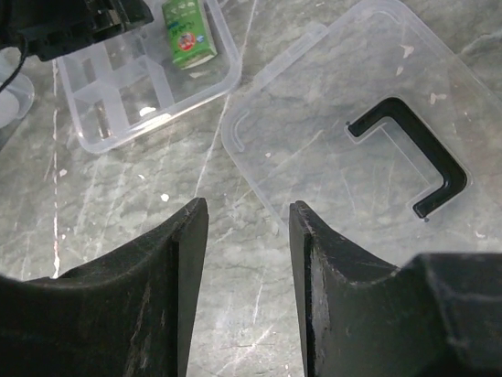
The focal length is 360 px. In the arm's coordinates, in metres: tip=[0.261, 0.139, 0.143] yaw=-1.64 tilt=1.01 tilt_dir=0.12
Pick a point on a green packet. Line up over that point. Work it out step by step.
Green packet: at (191, 40)
Going straight down, the gripper lands at: (308, 203)
Gap right in the image ≈ -0.089 m
Gap up in the image ≈ 0.129 m
Image right, in the arm's axes = (cos(yaw), sin(yaw)) = (cos(-1.64), sin(-1.64)) = (-0.069, -0.998)
Image up, in the arm's axes = (-sin(yaw), cos(yaw)) = (0.998, -0.069)
Move = gap right * image right + gap up * image up = -0.089 * (-0.069, -0.998) + 0.129 * (0.998, -0.069) = (0.135, 0.080) m
New position = tip + move = (0.261, 0.139) + (0.135, 0.080) = (0.396, 0.219) m
Length of the move = sqrt(0.135^2 + 0.080^2) = 0.157 m
Already lined up (within 0.02 m)? 0.157 >= 0.02, so no
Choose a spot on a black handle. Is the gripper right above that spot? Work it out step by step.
Black handle: at (392, 107)
Going straight down, the gripper lands at: (308, 203)
Gap right in the image ≈ 0.063 m
Gap up in the image ≈ 0.065 m
Image right, in the arm's axes = (cos(yaw), sin(yaw)) = (cos(-1.64), sin(-1.64)) = (-0.069, -0.998)
Image up, in the arm's axes = (-sin(yaw), cos(yaw)) = (0.998, -0.069)
Move = gap right * image right + gap up * image up = 0.063 * (-0.069, -0.998) + 0.065 * (0.998, -0.069) = (0.061, -0.067) m
New position = tip + move = (0.261, 0.139) + (0.061, -0.067) = (0.322, 0.072) m
Length of the move = sqrt(0.061^2 + (-0.067)^2) = 0.091 m
Lined up (within 0.02 m)? 0.091 >= 0.02, so no
